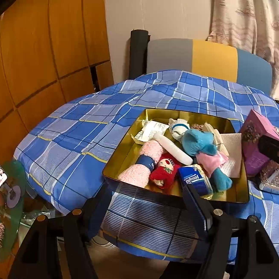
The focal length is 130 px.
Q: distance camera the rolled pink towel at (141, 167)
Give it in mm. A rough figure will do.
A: 248 mm
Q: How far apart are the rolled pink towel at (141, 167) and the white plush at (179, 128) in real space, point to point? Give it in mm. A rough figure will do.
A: 140 mm
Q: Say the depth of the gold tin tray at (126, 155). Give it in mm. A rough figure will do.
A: 333 mm
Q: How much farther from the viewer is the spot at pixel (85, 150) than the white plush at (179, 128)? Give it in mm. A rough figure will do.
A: 55 mm
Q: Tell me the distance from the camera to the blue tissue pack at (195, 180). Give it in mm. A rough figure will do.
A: 221 mm
